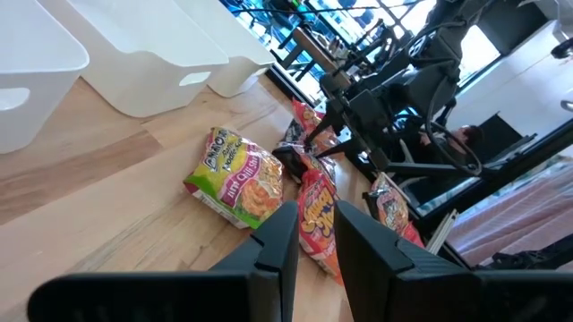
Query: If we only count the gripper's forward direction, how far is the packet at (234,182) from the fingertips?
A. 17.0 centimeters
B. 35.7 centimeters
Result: A
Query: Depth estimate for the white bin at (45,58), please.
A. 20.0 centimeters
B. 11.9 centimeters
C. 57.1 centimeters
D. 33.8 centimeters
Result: A
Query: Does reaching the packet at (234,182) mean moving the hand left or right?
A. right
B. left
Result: B
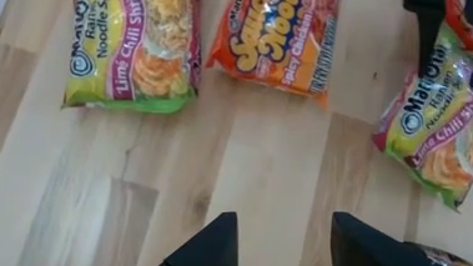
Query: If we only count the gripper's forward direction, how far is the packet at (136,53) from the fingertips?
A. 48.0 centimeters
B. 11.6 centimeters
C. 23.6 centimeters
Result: C
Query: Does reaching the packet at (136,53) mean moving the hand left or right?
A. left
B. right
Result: A
